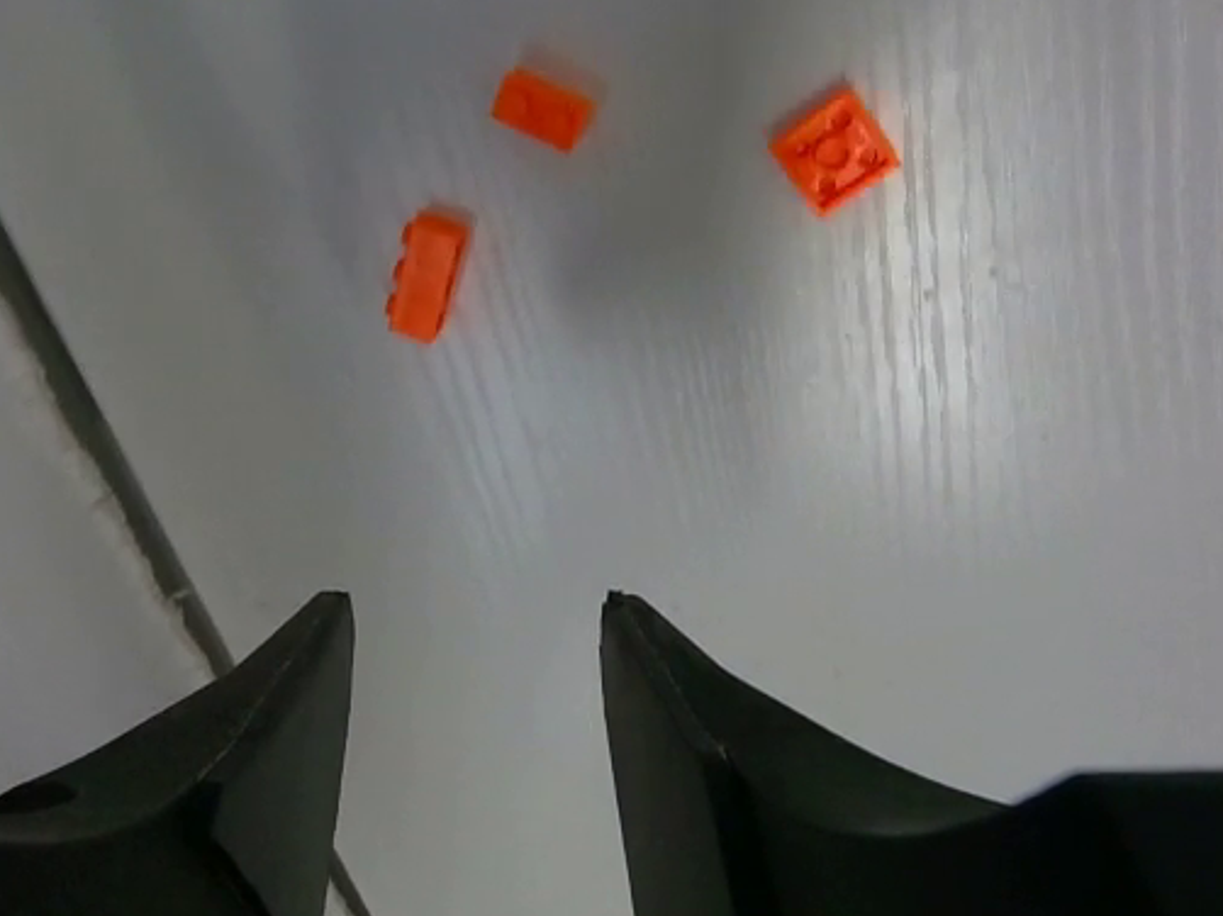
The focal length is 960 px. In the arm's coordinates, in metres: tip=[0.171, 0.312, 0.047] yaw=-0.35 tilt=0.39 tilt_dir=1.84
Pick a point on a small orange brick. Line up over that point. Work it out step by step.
Small orange brick: at (834, 154)
Spot straight below the gripper: (550, 418)
Offset right in the picture ≈ 0.048 m
Offset up in the picture ≈ 0.058 m
Picture right, in the arm's axes = (cos(yaw), sin(yaw)) = (cos(-0.35), sin(-0.35)) = (0.939, -0.343)
Picture up, in the arm's axes = (-sin(yaw), cos(yaw)) = (0.343, 0.939)
Move = offset right * picture right + offset up * picture up = 0.048 * (0.939, -0.343) + 0.058 * (0.343, 0.939) = (0.065, 0.038) m
Target = tip + move = (0.171, 0.312) + (0.065, 0.038) = (0.236, 0.350) m
Length of the move = sqrt(0.065^2 + 0.038^2) = 0.075 m
Lined up before the move (within 0.02 m)? 0.075 >= 0.02, so no
